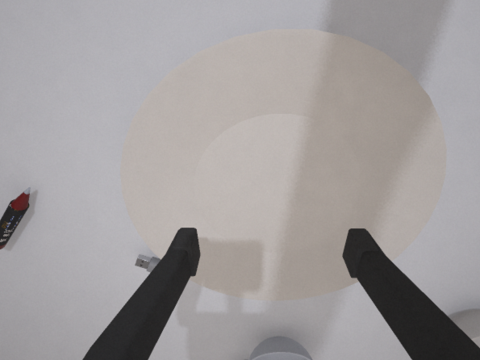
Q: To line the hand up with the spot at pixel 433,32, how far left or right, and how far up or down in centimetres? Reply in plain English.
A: Needs 9.0 cm right and 10.6 cm up to point at the spot at pixel 433,32.
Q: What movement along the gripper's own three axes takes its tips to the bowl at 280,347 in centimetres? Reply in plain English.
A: Move 2.3 cm right, 19.8 cm down and 3.8 cm forward.
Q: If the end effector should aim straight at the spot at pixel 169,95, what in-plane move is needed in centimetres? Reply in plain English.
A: Slide 6.0 cm left and 7.4 cm up.
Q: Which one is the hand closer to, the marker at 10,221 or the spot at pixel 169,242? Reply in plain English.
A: My pick is the spot at pixel 169,242.
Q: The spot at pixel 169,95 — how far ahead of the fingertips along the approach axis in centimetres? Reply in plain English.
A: Approx. 4.0 cm.
